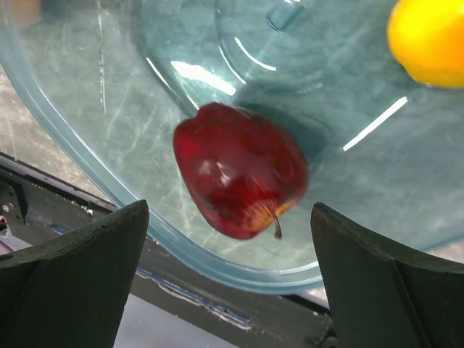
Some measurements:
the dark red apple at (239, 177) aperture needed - 8.5 cm.
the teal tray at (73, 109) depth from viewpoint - 27.7 cm.
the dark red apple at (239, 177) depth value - 15.6 cm.
